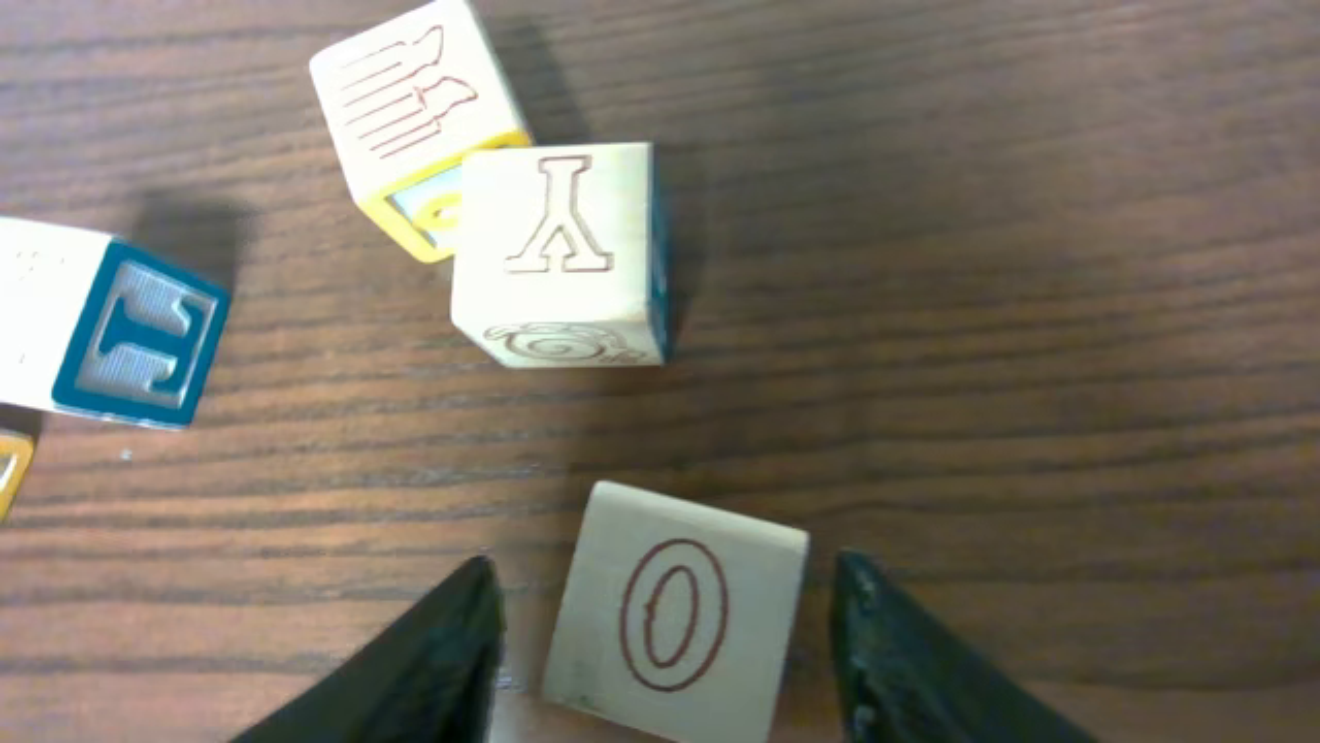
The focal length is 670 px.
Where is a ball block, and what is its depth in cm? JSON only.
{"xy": [562, 298], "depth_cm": 10.1}
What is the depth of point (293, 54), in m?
0.154
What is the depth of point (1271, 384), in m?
0.116
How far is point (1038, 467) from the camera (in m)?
0.117
